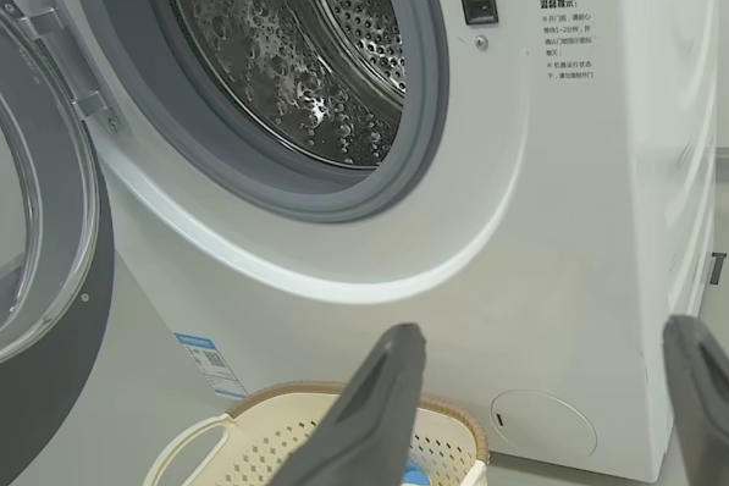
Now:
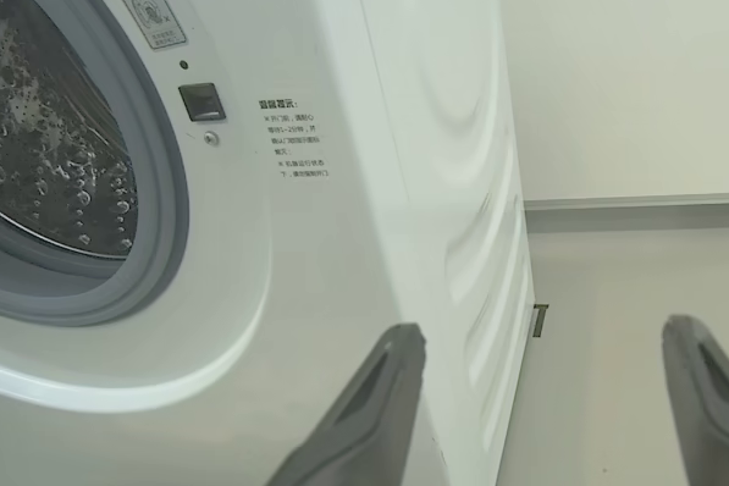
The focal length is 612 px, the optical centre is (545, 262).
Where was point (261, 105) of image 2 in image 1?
[542, 5]
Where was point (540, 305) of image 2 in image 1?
[718, 254]
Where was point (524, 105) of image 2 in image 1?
[717, 45]
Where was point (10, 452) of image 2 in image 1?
[255, 333]
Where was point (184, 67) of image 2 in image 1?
out of view
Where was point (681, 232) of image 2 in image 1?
out of view
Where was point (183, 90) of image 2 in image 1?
out of view
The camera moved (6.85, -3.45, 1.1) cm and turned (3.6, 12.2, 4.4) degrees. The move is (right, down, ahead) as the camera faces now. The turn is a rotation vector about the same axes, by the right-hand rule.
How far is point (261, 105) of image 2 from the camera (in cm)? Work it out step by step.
Same point in image 1: (542, 5)
Lens distortion: small
With the camera's turn undone = (542, 5) rotated by (-3.6, -12.2, -4.4) degrees = (393, 49)
Shift in x = 393 − 261 = 132 px
Pixels from centre = 393 − 545 = -152 px
Depth = (focal length × move right − pixels from centre × move ahead) ÷ shift = (612 × 6.85 − (-152) × 1.1) ÷ 132 = (4192.2 − (-167.2)) ÷ 132 = 4359.4 ÷ 132 = 33.0 cm
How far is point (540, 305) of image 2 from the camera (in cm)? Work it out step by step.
Same point in image 1: (718, 254)
Lens distortion: small
With the camera's turn undone = (718, 254) rotated by (-3.6, -12.2, -4.4) degrees = (584, 284)
Shift in x = 584 − 540 = 44 px
Pixels from centre = 584 − 545 = 39 px
Depth = (focal length × move right − pixels from centre × move ahead) ÷ shift = (612 × 6.85 − 39 × 1.1) ÷ 44 = (4192.2 − 42.9) ÷ 44 = 4149.3 ÷ 44 = 94.3 cm
